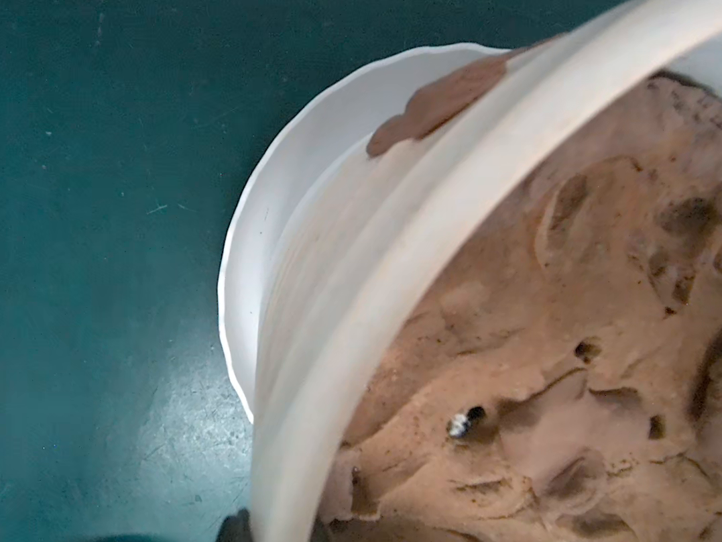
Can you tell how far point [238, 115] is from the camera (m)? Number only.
0.209
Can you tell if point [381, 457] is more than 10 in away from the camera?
no
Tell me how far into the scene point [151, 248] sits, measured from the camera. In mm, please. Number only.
210
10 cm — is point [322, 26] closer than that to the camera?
no
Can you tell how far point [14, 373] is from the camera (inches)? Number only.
8.1
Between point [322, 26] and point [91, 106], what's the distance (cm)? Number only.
11.2
